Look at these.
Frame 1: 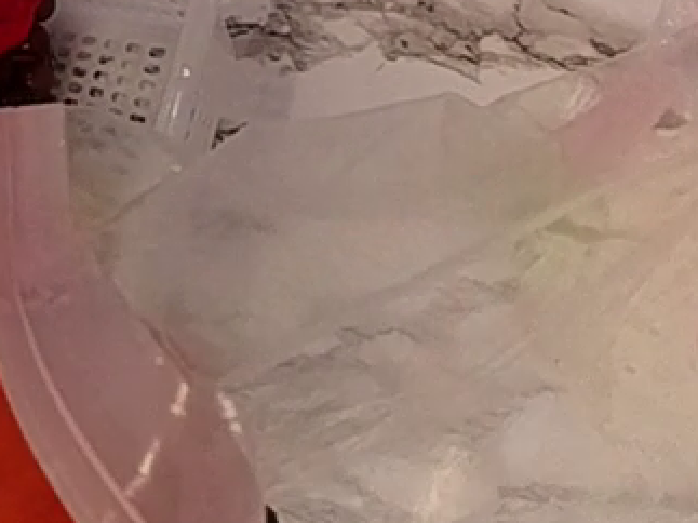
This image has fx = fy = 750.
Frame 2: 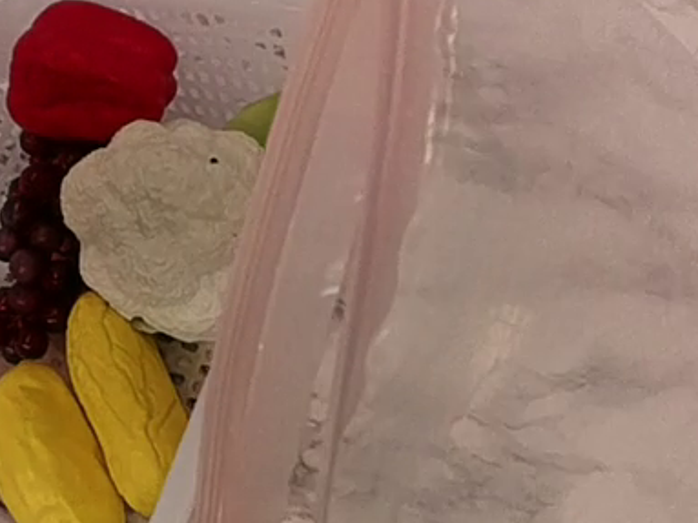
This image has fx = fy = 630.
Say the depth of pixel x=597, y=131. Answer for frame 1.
Around 31.4 cm.
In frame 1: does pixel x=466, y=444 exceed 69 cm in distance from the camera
no
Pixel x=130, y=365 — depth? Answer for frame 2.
About 28.7 cm from the camera.
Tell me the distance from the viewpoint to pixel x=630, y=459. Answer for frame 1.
Its depth is about 29.6 cm.
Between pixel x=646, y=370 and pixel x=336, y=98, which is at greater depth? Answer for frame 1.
That's pixel x=336, y=98.
